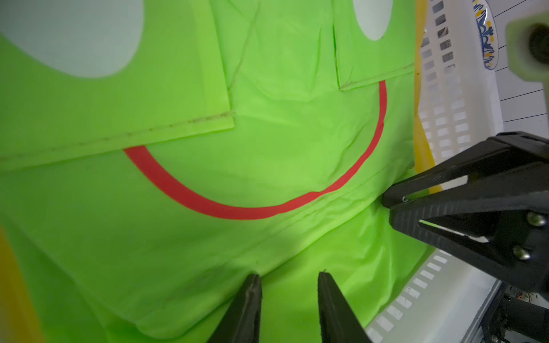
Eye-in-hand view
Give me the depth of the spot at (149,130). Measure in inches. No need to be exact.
Depth: 3 in.
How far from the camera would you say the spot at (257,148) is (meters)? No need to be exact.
Approximately 0.09 m.
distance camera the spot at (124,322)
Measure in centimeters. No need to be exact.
Close to 7 cm.
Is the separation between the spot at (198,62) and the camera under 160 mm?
Yes.
